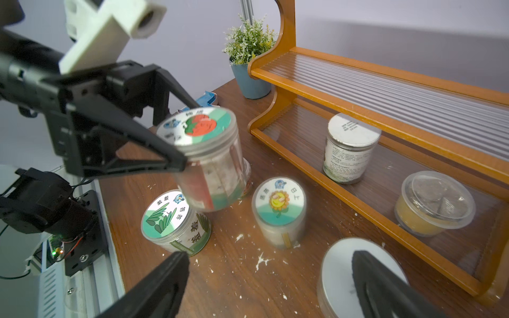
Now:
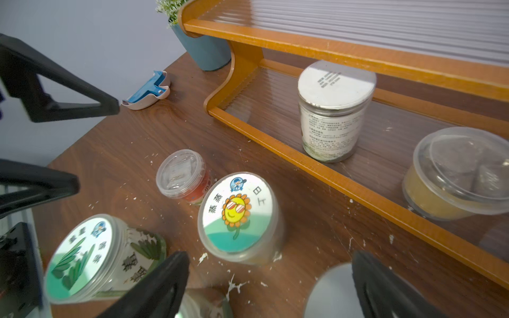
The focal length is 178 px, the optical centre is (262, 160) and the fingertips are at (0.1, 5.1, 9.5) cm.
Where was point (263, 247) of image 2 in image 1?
[294, 228]
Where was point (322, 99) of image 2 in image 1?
[344, 138]
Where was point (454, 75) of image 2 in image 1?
[422, 139]
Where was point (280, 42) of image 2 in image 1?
[321, 99]
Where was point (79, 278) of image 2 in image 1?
[167, 227]
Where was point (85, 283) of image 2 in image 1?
[171, 231]
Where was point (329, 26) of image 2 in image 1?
[352, 94]
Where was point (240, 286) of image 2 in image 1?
[267, 261]
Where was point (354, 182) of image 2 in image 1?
[359, 200]
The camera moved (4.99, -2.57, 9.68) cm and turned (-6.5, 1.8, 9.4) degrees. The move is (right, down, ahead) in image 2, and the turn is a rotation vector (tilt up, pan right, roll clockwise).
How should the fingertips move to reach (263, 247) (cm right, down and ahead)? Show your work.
In image 1: (294, 228)
Lens distortion: small
Corrected for the turn = (294, 228) rotated by (6.5, -1.8, -9.4) degrees = (296, 200)
Shift in y = 200 - 247 = -47 px
Pixels from centre = 200 - 160 = 40 px
Depth = (focal length * move down - pixels from centre * move ahead) / shift = (178 * (-2.57) - 40 * 9.68) / (-47) = (-457.46 - 387.2) / (-47) = -844.66 / (-47) = 18.0 cm
Right of the camera ~ 0.1 cm
Down from the camera ~ 8.2 cm
From the fingertips = (right, down, depth) - fingertips = (0.1, 8.2, 18.0) - (0.1, 5.1, 9.5) = (0.0, 3.1, 8.5) cm
If I closed now, would that point be between the fingertips? no
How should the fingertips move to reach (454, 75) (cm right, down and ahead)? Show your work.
In image 1: (422, 139)
Lens distortion: small
Corrected for the turn = (422, 139) rotated by (6.5, -1.8, -9.4) degrees = (409, 93)
Shift in x = 409 - 454 = -45 px
Pixels from centre = 409 - 262 = 147 px
Depth = (focal length * move right - pixels from centre * move ahead) / shift = (178 * 4.99 - 147 * 9.68) / (-45) = (888.22 - 1422.96) / (-45) = -534.74 / (-45) = 11.9 cm
Right of the camera ~ 12.9 cm
Down from the camera ~ -5.3 cm
From the fingertips = (right, down, depth) - fingertips = (12.9, -5.3, 11.9) - (0.1, 5.1, 9.5) = (12.8, -10.4, 2.4) cm
If I closed now, would that point be between the fingertips? no
